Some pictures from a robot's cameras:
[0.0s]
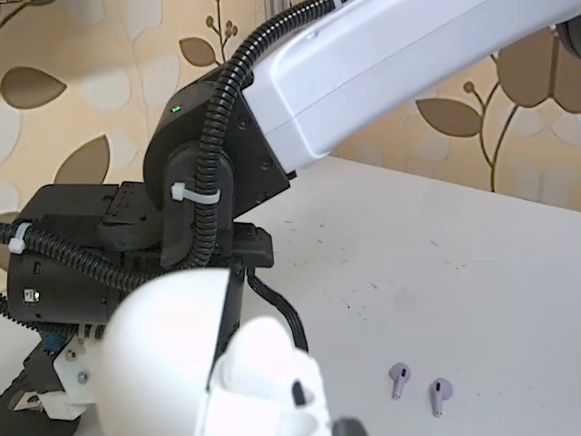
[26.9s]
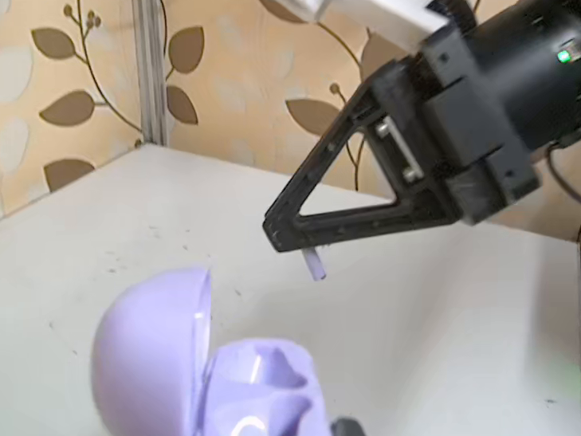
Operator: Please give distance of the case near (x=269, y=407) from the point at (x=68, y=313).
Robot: about 53.8 cm
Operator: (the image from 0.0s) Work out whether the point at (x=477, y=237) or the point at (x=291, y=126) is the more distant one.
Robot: the point at (x=477, y=237)
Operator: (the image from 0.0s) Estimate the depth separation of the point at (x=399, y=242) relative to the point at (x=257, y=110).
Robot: about 44.6 cm
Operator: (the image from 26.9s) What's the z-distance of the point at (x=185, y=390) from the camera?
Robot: about 7.3 cm
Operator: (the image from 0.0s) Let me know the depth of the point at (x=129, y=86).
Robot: about 76.0 cm
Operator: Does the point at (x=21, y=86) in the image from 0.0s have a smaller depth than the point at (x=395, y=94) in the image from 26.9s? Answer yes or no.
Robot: no
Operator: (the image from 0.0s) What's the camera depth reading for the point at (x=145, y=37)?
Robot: about 76.2 cm
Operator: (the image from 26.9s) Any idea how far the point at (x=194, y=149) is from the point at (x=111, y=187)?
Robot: about 23.2 cm
